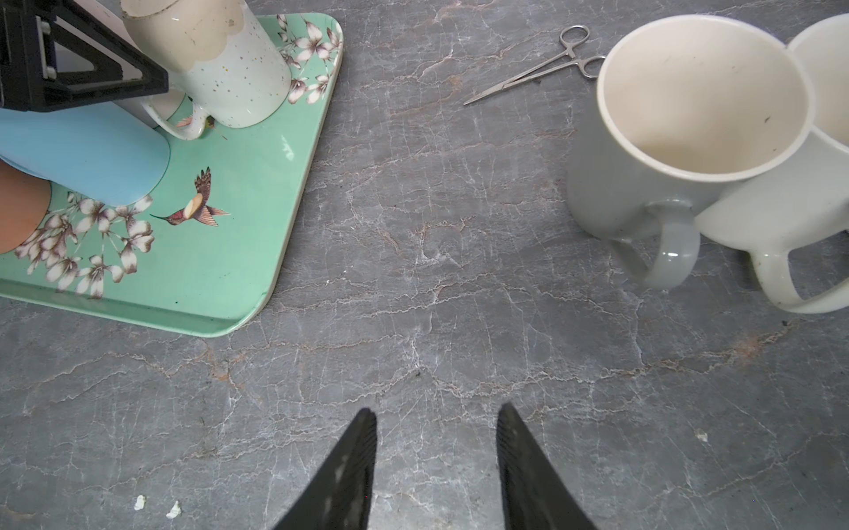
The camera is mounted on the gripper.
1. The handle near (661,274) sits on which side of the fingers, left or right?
right
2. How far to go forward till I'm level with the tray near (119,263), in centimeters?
18.2 cm
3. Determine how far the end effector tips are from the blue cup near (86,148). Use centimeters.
33.8 cm
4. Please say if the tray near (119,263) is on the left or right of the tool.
left
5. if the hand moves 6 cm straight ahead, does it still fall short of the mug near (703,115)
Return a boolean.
true
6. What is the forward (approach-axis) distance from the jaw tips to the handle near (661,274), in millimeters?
50 mm
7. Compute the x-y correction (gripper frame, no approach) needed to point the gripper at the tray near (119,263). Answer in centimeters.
28.5 cm left, then 4.3 cm down
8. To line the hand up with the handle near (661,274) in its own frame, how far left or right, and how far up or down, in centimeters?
10.1 cm right, then 2.1 cm up
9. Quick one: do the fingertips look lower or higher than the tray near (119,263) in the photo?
lower
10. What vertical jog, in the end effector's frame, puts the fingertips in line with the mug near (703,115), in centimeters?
7.7 cm up
